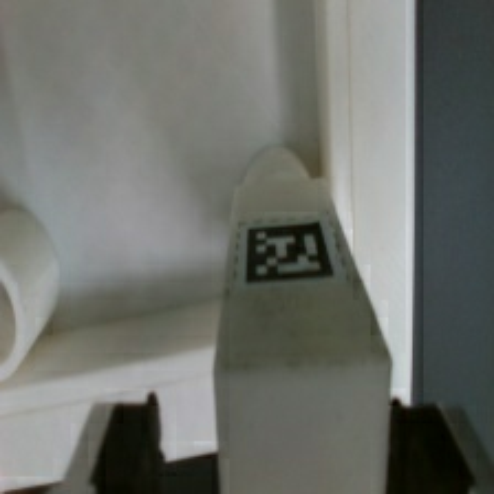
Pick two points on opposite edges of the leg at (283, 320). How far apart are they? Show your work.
Real size ≈ 3.1 cm
Edges: (221, 320), (376, 320)
Apparent size = 376 - 221 = 155 px
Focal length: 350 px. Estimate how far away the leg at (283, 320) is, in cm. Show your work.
Distance from the camera = focal length · real size / apparent size = 350 · 3.1 / 155 = 7.0 cm
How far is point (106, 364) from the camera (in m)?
0.141
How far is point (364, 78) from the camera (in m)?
0.113
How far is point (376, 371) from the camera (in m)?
0.062
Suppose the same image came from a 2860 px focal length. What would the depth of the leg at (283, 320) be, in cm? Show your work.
Distance from the camera = focal length · real size / apparent size = 2860 · 3.1 / 155 = 57.2 cm
